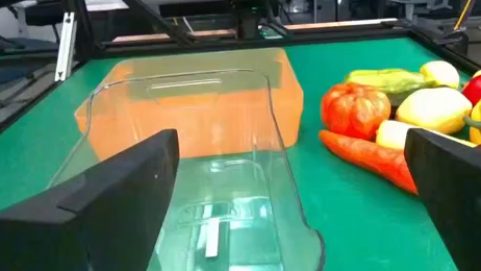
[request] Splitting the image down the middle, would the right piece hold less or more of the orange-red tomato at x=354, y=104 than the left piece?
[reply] more
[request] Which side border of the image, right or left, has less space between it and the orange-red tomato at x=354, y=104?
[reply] right
